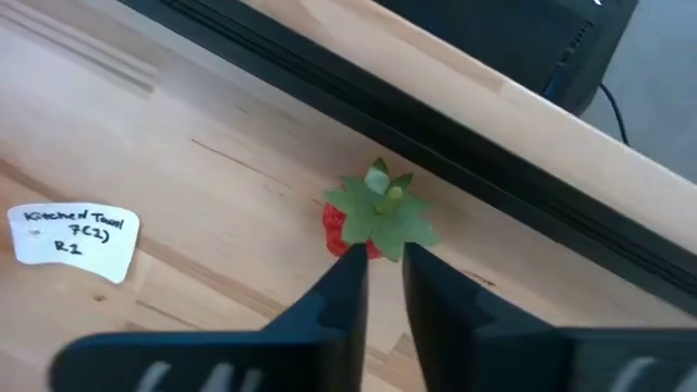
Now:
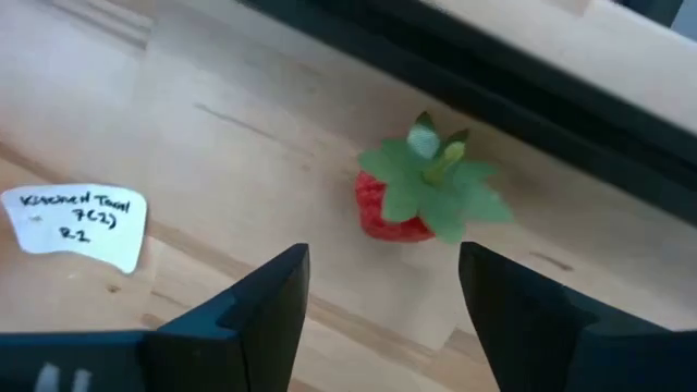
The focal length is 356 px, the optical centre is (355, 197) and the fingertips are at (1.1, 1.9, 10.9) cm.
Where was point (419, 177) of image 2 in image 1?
[372, 209]
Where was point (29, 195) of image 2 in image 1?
[33, 211]
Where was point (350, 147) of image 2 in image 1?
[318, 180]
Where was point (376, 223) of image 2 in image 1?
[337, 244]
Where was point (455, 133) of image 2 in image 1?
[402, 175]
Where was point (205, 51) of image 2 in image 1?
[201, 97]
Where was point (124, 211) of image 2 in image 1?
[118, 228]
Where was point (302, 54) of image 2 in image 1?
[283, 107]
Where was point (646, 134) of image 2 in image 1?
[539, 184]
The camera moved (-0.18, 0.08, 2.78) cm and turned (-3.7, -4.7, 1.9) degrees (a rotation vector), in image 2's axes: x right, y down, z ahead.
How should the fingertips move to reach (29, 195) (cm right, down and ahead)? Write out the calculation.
In image 1: (33, 211)
Lens distortion: small
Corrected for the turn = (33, 211) rotated by (3.7, 4.7, -1.9) degrees = (83, 197)
Shift in x = 83 - 29 = 54 px
Pixels from centre = 83 - 355 = -272 px
Depth = (focal length * move right - pixels from centre * move ahead) / shift = (356 * (-0.18) - (-272) * 2.78) / 54 = (-64.08 - (-756.16)) / 54 = 692.08 / 54 = 12.8 cm
Right of the camera: about -11.9 cm
Down from the camera: about -0.1 cm
Offset = (right, down, depth) - fingertips = (-11.9, -0.1, 12.8) - (1.1, 1.9, 10.9) = (-13.0, -2.0, 1.9) cm
Between the fingers? no
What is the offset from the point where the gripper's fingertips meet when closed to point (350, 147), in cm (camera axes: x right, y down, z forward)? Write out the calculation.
In image 1: (318, 180)
Lens distortion: small, but the parallax is too slight for a reliable depth
Depth: about 12.2 cm
Right of the camera = (x - centre x) * depth / focal length = (350 - 355) * 12.2 / 356 = -0.2 cm
Down from the camera = (y - centre y) * depth / focal length = (147 - 197) * 12.2 / 356 = -1.7 cm
Offset = (right, down, depth) - fingertips = (-0.2, -1.7, 12.2) - (1.1, 1.9, 10.9) = (-1.3, -3.6, 1.3) cm
Between the fingers? no
